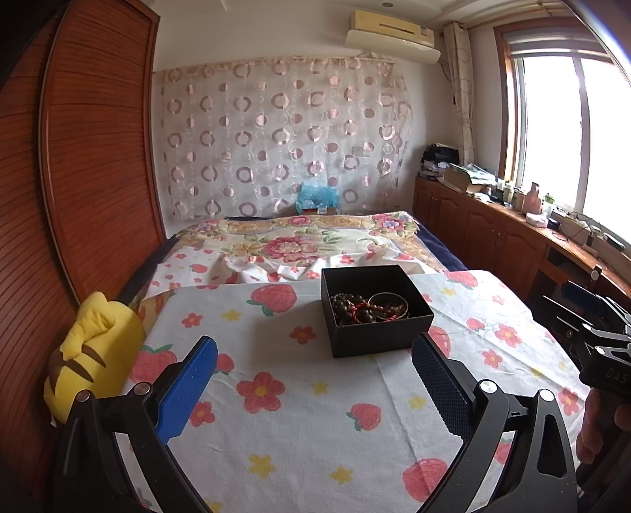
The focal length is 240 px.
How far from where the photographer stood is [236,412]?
8.50 inches

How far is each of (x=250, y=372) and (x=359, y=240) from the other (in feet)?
3.481

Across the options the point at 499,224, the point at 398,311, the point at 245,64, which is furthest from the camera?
the point at 245,64

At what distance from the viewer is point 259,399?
0.234m

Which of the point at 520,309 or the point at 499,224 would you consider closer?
the point at 520,309

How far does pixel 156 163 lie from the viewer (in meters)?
1.695

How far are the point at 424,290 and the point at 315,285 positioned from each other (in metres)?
0.196

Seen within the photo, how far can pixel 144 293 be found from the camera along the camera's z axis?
2.229ft

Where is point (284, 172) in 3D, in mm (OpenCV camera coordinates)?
(-266, -828, 1969)

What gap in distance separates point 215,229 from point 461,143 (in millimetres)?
2104

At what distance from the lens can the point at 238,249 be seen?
1167 mm

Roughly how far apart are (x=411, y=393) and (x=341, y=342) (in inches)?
4.10

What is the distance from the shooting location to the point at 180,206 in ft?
6.371

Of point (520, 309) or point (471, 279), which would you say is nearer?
point (520, 309)

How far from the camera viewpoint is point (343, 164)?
1.999 m

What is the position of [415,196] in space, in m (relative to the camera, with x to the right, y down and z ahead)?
(0.983, -0.707, 2.171)

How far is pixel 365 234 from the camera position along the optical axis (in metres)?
1.322

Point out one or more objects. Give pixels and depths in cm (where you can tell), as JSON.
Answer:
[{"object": "floral quilt", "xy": [301, 244], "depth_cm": 121.3}, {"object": "red cord", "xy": [356, 308]}, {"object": "black open box", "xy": [376, 330], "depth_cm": 26.6}, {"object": "flowered cloth", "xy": [301, 426], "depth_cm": 20.7}, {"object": "wooden wardrobe", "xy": [86, 157]}, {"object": "thin bangle", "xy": [390, 301]}]
